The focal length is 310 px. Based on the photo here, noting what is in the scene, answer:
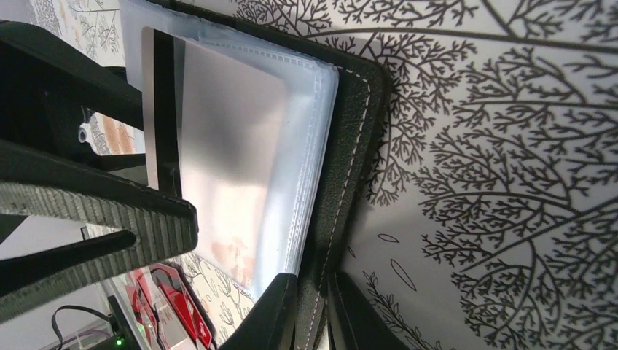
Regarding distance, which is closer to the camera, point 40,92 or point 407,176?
point 407,176

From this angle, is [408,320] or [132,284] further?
[132,284]

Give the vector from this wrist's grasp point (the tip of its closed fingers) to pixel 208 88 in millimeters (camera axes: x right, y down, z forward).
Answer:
(-35, -63, 6)

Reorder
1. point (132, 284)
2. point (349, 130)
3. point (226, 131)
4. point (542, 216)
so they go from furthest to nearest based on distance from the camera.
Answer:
point (132, 284) → point (226, 131) → point (349, 130) → point (542, 216)

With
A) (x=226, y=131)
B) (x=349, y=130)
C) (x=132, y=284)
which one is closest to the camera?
(x=349, y=130)

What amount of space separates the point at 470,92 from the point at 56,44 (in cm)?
13.3

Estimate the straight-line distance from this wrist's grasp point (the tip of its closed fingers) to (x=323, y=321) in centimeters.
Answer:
1.7

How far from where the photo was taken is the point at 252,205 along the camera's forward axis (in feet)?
0.34

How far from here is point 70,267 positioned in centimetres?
8.4

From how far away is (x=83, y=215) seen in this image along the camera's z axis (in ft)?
0.25

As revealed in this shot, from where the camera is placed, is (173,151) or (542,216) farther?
(173,151)

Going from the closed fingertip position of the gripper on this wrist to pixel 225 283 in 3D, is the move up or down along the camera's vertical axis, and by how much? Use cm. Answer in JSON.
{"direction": "down", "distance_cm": 2.1}

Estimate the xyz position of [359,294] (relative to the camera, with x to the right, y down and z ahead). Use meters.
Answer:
(0.012, 0.028, 0.076)

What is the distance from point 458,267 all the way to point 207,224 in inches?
3.86

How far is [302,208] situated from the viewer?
0.09 meters

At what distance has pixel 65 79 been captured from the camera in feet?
0.34

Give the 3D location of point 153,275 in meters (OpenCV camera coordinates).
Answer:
(-0.135, 0.084, 0.267)

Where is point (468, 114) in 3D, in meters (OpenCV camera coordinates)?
(0.029, -0.012, 0.057)

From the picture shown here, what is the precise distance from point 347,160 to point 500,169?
3.2 cm

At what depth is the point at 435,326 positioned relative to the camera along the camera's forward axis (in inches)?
2.93

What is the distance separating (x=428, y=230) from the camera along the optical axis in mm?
69

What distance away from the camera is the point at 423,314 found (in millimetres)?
76

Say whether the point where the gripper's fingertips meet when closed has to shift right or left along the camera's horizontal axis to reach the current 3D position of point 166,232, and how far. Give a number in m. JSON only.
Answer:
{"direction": "left", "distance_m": 0.042}

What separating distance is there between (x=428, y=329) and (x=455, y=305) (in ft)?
0.04

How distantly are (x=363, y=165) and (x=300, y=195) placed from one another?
2.1cm

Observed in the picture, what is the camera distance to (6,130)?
0.365 ft

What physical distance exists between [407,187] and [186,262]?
0.574 ft
